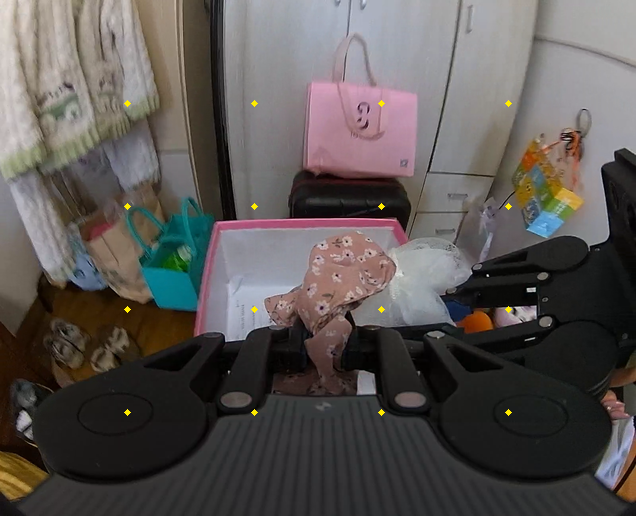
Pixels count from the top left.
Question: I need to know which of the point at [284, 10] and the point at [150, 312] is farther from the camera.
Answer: the point at [150, 312]

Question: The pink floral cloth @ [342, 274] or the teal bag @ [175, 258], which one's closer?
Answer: the pink floral cloth

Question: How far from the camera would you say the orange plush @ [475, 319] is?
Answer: 32.1 centimetres

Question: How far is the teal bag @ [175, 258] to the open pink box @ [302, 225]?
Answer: 71.5 centimetres

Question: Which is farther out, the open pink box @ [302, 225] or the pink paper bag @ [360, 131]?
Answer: the pink paper bag

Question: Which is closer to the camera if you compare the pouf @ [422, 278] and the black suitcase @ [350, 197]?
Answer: the pouf

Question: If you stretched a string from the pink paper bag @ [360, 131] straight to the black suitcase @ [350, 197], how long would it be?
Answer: 18.6 centimetres

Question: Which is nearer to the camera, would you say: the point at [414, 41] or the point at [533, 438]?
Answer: the point at [533, 438]

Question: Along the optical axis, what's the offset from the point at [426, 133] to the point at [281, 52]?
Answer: -21.6 centimetres

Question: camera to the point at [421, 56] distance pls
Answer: 73.3 centimetres

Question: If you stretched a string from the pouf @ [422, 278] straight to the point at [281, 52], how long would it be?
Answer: 78.7 centimetres

